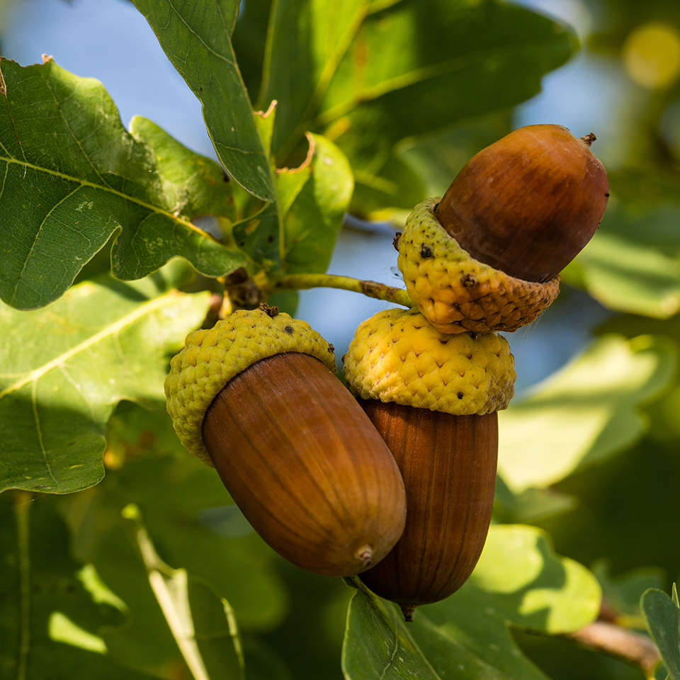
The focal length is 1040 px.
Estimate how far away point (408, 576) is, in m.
0.105
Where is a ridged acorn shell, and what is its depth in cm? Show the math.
Position in the image: (435, 499)
Endpoints: (410, 618), (444, 414)
Apparent size = sqrt((444 - 410)**2 + (618 - 414)**2) = 207 px
True size ~ 2.1 cm
Distance = focal length * true size / apparent size = 1040 * 2.1 / 207 = 10.6 cm
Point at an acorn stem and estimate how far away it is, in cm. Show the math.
Position in the image: (344, 285)
Endpoints: (278, 281), (414, 302)
Apparent size = sqrt((414 - 278)**2 + (302 - 281)**2) = 138 px
True size ~ 1.6 cm
Distance = focal length * true size / apparent size = 1040 * 1.6 / 138 = 12.1 cm
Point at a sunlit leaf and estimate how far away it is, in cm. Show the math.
Position in the image: (315, 207)
Endpoints: (301, 270), (328, 142)
Apparent size = sqrt((328 - 301)**2 + (270 - 142)**2) = 131 px
True size ~ 1.6 cm
Distance = focal length * true size / apparent size = 1040 * 1.6 / 131 = 12.7 cm
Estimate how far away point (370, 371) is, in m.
0.109
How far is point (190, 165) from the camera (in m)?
0.122
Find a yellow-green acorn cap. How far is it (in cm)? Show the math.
Position in the image: (429, 365)
Endpoints: (347, 351), (514, 381)
Apparent size = sqrt((514 - 347)**2 + (381 - 351)**2) = 170 px
True size ~ 1.8 cm
Distance = focal length * true size / apparent size = 1040 * 1.8 / 170 = 11.0 cm
